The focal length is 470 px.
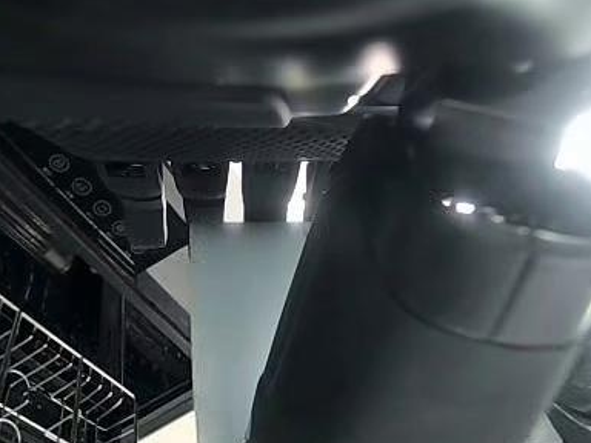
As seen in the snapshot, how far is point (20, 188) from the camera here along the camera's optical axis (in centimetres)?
40.6

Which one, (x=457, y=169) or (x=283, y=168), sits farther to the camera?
(x=283, y=168)

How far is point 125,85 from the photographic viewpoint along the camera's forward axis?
2.36 inches

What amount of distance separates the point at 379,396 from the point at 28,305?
0.508m

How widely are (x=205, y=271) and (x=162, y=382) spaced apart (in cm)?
50.8

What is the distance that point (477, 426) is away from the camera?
0.070 m

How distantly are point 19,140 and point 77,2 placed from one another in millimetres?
398

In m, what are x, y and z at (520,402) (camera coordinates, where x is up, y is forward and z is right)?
(-0.026, 0.069, 0.032)

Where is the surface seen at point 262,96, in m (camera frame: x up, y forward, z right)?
(0.016, 0.060, -0.004)

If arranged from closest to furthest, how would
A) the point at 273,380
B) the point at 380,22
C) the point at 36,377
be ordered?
the point at 380,22
the point at 273,380
the point at 36,377

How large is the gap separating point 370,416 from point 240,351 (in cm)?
5.3

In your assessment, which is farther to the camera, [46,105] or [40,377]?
[40,377]

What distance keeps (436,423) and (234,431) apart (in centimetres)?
6.0

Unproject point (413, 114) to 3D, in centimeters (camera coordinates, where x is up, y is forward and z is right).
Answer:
(1.4, 6.3, 1.5)

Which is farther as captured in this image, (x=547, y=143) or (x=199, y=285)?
(x=199, y=285)

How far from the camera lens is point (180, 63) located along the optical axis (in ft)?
0.192

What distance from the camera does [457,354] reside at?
64 mm

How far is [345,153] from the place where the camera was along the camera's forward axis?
7.2 centimetres

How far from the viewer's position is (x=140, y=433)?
54.5 centimetres

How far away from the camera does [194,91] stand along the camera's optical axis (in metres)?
0.061

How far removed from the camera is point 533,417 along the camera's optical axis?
0.072 meters

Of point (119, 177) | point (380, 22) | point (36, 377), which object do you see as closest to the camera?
point (380, 22)
